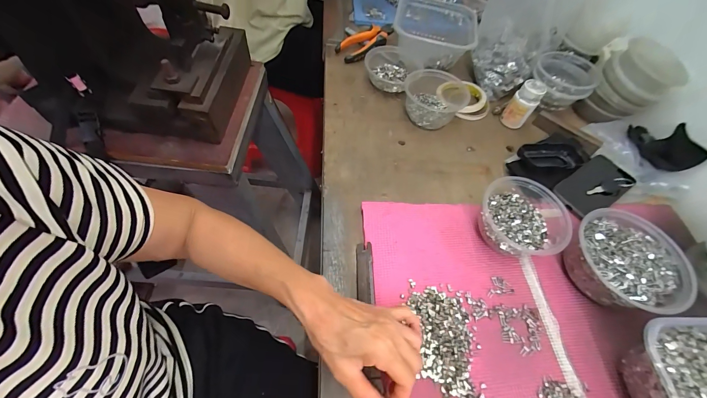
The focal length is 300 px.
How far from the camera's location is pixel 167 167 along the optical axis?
1.709 feet

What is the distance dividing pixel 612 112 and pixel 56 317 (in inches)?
32.86

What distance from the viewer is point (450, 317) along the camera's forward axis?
35.9 cm

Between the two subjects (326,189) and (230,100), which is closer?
(326,189)

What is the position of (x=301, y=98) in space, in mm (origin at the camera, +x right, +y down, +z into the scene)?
(-172, -332, 990)

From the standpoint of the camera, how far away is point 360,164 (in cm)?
50.1

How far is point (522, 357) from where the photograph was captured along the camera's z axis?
35.8cm

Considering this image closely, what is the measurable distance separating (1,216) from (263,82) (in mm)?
565

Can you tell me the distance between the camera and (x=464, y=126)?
1.874 feet

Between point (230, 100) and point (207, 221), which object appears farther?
point (230, 100)

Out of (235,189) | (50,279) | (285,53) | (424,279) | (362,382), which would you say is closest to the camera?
(50,279)

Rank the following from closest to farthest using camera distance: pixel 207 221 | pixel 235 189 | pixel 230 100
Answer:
pixel 207 221 < pixel 235 189 < pixel 230 100

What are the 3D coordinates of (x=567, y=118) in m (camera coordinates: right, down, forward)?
(0.433, -0.163, 0.604)

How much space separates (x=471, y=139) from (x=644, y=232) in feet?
0.92

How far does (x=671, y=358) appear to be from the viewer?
12.10 inches

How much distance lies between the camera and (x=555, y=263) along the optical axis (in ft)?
1.39

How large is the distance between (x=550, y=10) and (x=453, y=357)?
0.65 meters

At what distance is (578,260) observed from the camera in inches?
15.39

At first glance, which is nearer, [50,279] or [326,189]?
[50,279]

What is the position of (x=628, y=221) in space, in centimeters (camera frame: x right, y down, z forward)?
(37.5, 3.1, 40.8)

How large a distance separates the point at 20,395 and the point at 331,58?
64.3cm

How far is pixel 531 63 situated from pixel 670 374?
533mm

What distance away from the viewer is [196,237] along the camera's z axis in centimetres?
34.6
